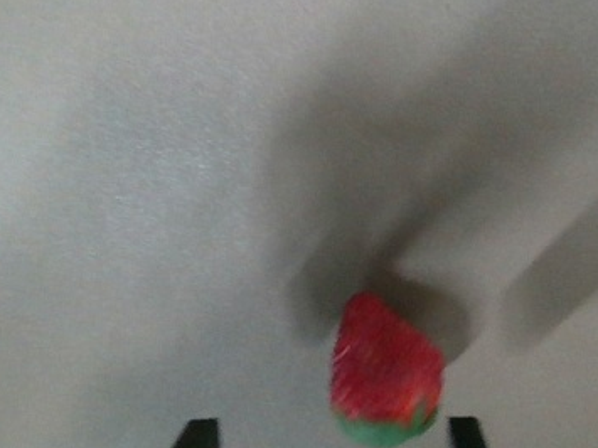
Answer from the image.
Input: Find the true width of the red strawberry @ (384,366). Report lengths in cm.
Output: 2.8 cm
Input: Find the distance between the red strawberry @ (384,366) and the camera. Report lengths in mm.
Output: 162 mm
